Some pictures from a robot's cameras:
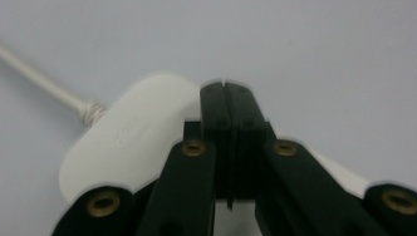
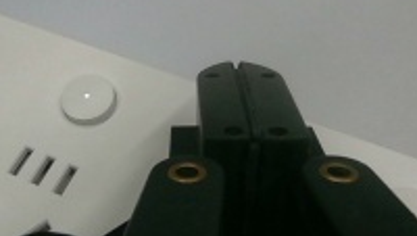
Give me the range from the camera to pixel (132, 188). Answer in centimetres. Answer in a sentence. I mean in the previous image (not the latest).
I'd estimate 9.7 centimeters.

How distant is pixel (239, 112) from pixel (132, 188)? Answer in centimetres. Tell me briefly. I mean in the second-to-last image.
Approximately 4.7 centimeters.

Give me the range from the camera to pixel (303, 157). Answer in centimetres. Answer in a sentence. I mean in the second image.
I'd say 8.2 centimeters.

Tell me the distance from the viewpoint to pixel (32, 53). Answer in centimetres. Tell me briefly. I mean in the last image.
13.1 centimeters from the camera.

